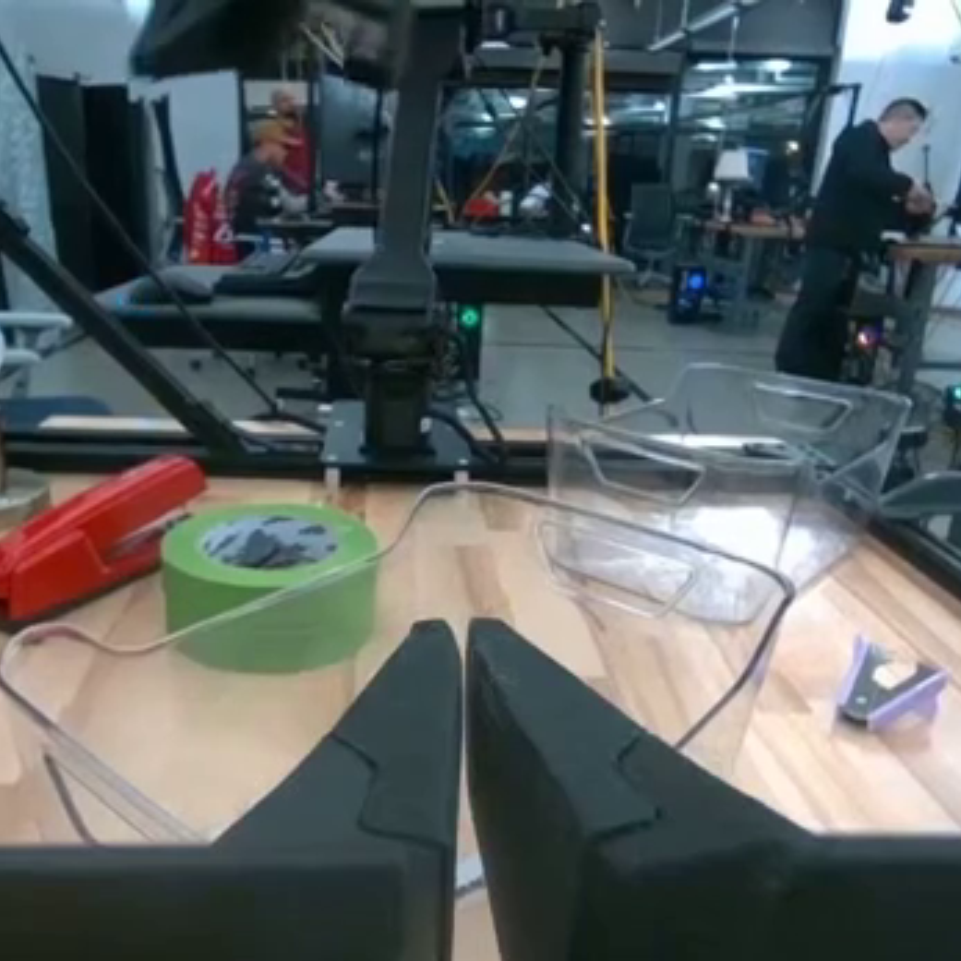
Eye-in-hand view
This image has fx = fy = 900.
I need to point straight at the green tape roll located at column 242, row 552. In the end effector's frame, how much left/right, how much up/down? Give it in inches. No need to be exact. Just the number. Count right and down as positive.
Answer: (-3, 6)
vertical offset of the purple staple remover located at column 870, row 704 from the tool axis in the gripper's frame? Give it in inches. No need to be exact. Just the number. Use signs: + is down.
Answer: 7
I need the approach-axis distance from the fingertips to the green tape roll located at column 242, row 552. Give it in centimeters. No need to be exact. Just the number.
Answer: 36
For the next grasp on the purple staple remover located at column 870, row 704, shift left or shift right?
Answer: right
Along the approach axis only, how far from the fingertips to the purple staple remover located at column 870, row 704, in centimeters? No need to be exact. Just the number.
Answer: 28
